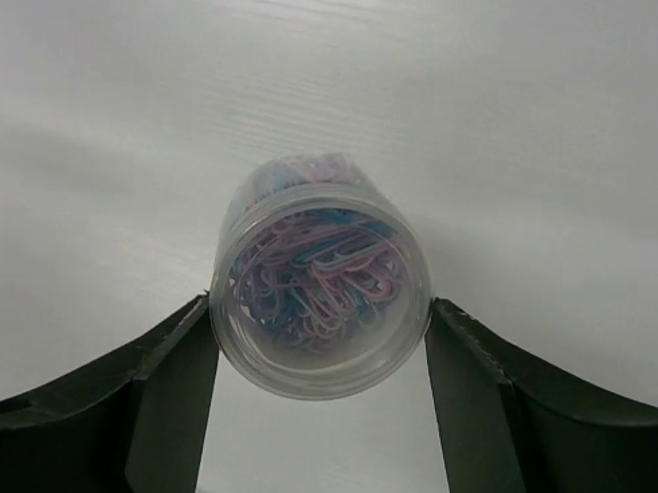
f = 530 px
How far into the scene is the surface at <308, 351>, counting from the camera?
14.8 centimeters.
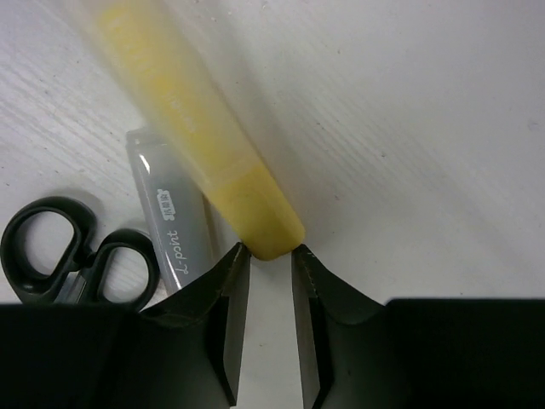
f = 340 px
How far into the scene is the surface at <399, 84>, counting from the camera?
12.5 centimeters.
